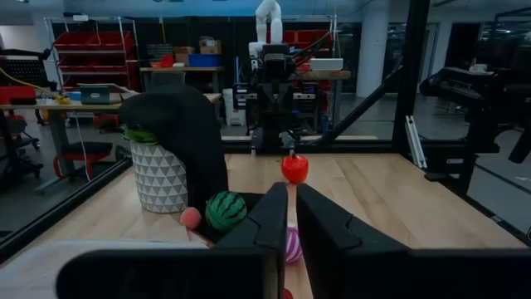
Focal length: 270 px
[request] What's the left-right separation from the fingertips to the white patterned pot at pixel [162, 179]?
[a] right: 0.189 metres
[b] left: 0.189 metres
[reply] [b]
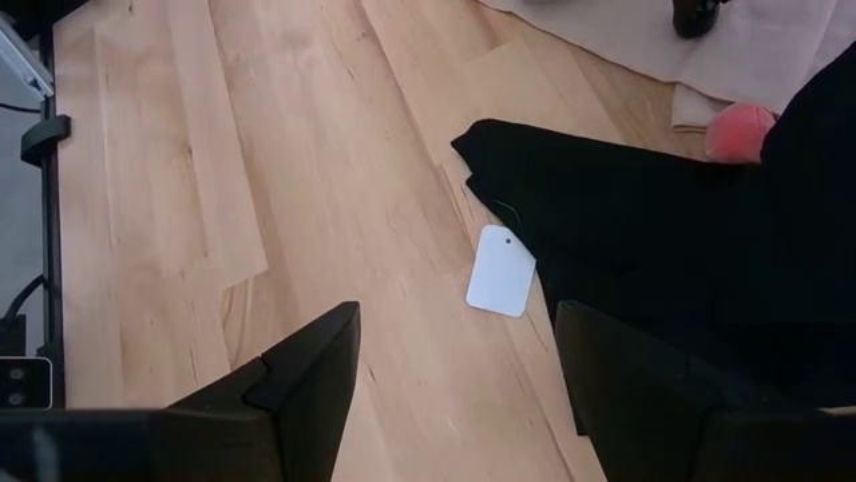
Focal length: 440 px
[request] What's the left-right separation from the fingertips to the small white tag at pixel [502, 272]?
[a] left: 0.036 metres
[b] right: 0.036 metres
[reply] [b]
